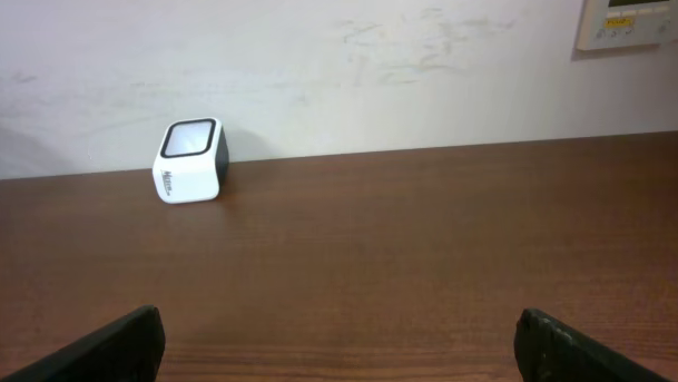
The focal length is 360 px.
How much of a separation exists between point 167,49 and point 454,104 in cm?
45.9

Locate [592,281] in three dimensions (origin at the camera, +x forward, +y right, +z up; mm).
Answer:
(324, 229, -82)

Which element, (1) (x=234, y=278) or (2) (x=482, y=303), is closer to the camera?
(2) (x=482, y=303)

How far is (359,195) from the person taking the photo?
1.646 feet

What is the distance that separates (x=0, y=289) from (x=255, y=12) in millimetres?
467

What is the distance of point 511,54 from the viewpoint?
539mm

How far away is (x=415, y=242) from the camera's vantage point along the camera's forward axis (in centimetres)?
39.9

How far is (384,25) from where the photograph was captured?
0.53 m

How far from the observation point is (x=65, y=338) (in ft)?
1.06

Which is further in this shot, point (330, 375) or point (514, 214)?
point (514, 214)

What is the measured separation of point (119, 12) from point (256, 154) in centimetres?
29.0

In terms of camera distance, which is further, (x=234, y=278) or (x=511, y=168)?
(x=511, y=168)

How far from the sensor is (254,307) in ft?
1.10

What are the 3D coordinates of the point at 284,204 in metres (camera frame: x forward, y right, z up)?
(0.499, -0.075, -0.019)

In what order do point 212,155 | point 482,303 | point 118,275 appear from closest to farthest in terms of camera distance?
point 482,303 < point 118,275 < point 212,155

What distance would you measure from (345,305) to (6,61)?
0.67m

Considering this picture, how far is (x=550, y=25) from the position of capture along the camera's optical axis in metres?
0.52

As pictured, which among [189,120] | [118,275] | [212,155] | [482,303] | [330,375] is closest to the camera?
[330,375]

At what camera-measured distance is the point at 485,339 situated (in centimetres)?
28.2

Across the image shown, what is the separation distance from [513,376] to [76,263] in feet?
1.55

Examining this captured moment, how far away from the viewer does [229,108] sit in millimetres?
600

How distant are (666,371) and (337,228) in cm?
30.5

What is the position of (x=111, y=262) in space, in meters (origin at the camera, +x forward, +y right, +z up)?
(0.420, -0.267, -0.084)
